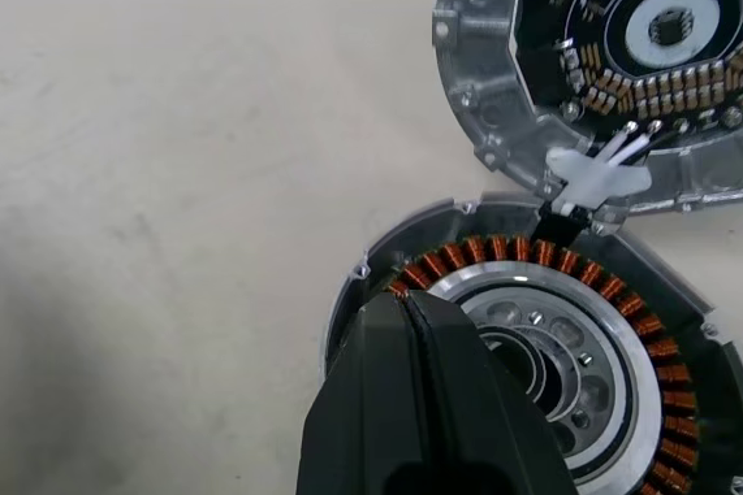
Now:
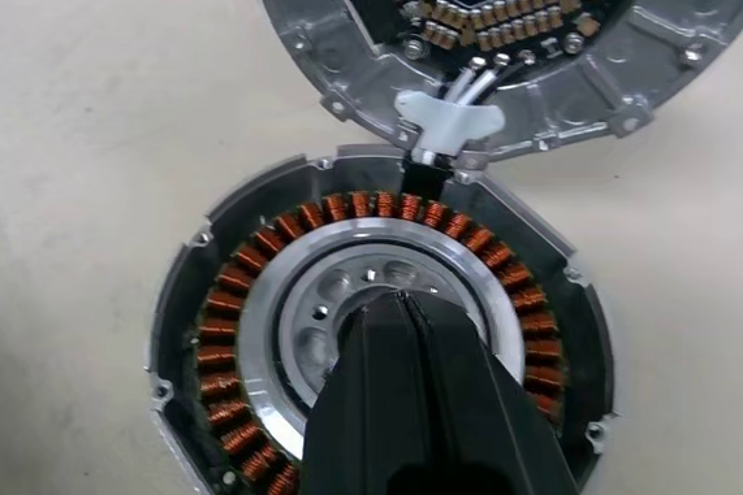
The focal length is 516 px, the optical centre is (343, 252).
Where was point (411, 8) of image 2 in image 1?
[576, 75]
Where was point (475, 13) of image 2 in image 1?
[639, 84]
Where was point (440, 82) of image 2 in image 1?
[592, 142]
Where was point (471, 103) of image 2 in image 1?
[621, 163]
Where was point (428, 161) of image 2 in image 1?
[567, 212]
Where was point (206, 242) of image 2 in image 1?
[364, 275]
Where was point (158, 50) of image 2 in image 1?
[291, 82]
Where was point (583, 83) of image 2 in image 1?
[738, 153]
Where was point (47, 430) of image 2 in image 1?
[201, 433]
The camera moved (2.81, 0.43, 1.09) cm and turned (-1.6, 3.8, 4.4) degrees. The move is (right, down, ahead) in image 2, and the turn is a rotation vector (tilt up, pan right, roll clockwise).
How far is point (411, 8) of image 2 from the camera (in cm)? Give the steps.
In image 1: (576, 75)
Lens distortion: small
With the camera's turn undone = (576, 75) rotated by (1.6, -3.8, -4.4) degrees = (524, 48)
Parallax in x = 524 − 411 = 113 px
Pixels from centre = 524 − 343 = 181 px
Depth = (focal length × move right − pixels from centre × move ahead) ÷ parallax = (516 × 2.81 − 181 × 1.09) ÷ 113 = (1449.96 − 197.29) ÷ 113 = 1252.67 ÷ 113 = 11.1 cm
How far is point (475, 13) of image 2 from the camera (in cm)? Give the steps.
In image 1: (639, 84)
Lens distortion: small
With the camera's turn undone = (639, 84) rotated by (1.6, -3.8, -4.4) degrees = (584, 53)
Parallax in x = 584 − 475 = 109 px
Pixels from centre = 584 − 343 = 241 px
Depth = (focal length × move right − pixels from centre × move ahead) ÷ parallax = (516 × 2.81 − 241 × 1.09) ÷ 109 = (1449.96 − 262.69) ÷ 109 = 1187.27 ÷ 109 = 10.9 cm
